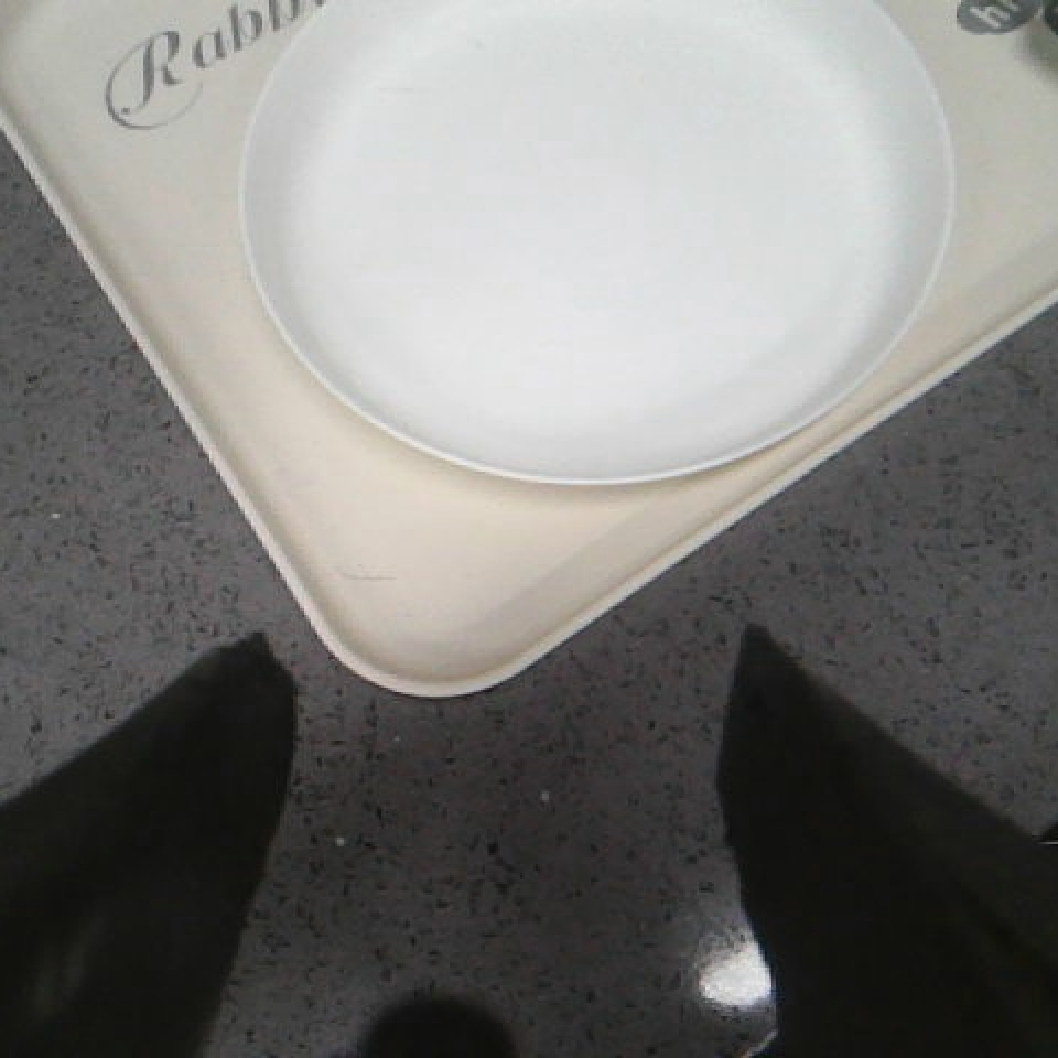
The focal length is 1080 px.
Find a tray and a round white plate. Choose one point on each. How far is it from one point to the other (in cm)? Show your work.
Tray: pixel (441, 574), depth ≈ 26.2 cm
Round white plate: pixel (583, 241), depth ≈ 29.4 cm
Gap in the image plane ≈ 9.5 cm
Depth gap = 29.4 - 26.2 = 3.2 cm
Total distance = √(gap in the image plane² + depth gap²) = √(9.5² + 3.2²) = 10.0 cm
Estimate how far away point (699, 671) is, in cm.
24.9
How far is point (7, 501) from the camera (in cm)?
27.8
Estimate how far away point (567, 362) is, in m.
0.281
